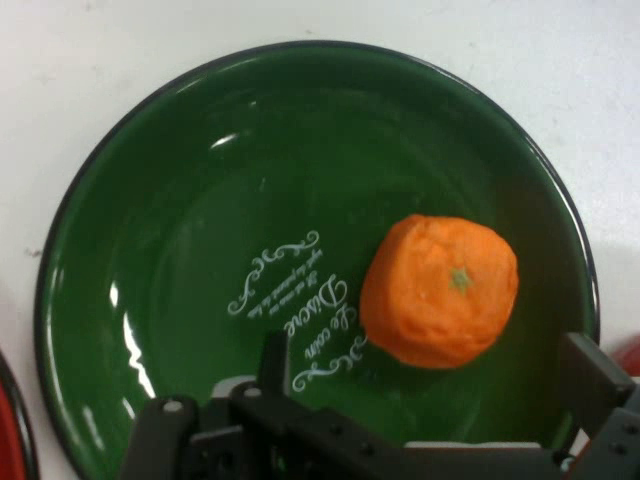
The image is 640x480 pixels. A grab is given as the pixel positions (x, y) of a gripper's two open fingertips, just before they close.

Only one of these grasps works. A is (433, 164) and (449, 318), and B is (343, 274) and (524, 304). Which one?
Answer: B

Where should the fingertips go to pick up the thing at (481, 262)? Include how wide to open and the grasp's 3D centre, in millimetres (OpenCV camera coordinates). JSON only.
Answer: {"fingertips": [[358, 225], [500, 368]], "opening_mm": 81, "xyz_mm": [44, 23, 249]}

